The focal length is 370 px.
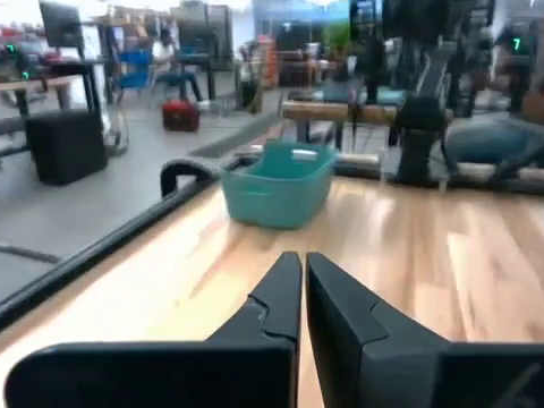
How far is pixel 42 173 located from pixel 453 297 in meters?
3.44

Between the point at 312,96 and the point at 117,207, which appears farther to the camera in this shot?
the point at 117,207

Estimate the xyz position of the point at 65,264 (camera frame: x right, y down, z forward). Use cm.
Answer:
(-23.3, 6.9, 41.5)

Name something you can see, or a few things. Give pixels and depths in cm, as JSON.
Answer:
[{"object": "bin", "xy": [281, 187], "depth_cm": 48.6}]

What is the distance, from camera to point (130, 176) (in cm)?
333.9

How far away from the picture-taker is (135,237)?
50.5cm

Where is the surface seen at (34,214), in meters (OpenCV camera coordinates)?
(-1.657, 0.076, 2.568)

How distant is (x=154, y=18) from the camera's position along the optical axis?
5.01m

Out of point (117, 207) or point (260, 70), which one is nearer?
point (117, 207)

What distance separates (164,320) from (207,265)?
0.331 feet

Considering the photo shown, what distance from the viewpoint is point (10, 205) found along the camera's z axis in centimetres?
272.3

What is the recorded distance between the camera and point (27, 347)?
32.1 centimetres

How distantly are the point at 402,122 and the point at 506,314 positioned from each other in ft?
1.33

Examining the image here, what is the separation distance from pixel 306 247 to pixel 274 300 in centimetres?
41.2

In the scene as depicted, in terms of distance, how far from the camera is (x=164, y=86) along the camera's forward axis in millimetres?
5407

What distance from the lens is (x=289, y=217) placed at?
51.1 centimetres

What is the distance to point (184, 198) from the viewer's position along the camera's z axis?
0.62 m

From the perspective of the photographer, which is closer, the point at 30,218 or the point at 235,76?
the point at 30,218
